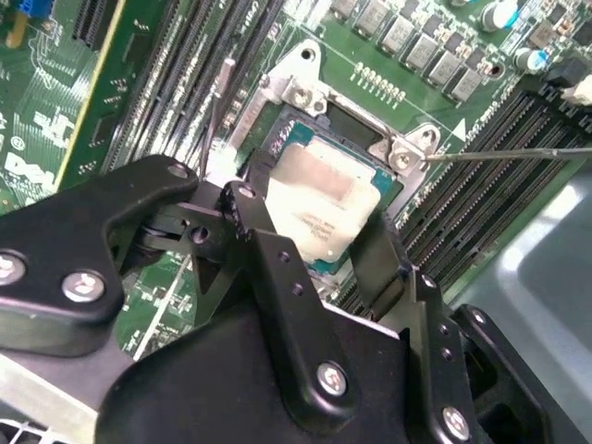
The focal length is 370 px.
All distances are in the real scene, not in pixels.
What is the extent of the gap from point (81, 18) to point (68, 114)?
0.04 metres

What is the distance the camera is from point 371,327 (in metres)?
0.09

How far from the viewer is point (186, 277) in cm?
17.6

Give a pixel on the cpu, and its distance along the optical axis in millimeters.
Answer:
(319, 198), 148 millimeters

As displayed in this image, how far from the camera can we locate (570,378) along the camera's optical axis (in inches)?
4.73

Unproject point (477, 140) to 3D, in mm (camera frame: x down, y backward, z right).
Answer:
(-32, -146, 74)

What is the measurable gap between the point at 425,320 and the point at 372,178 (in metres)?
0.07

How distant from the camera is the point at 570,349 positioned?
125 millimetres

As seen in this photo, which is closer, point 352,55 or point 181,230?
point 181,230

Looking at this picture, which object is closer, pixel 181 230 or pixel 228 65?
pixel 181 230

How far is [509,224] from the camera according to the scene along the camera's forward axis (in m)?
0.16

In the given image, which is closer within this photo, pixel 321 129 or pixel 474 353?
pixel 474 353

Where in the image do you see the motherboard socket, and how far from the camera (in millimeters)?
[302, 90], 134 millimeters

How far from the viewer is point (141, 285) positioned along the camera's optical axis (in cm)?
17.8

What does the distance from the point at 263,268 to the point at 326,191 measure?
2.78 inches

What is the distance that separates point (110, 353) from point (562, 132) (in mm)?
169

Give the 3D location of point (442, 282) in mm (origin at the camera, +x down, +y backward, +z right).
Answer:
(30, -174, 71)

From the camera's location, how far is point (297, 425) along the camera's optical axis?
6.1cm

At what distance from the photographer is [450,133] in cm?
14.5
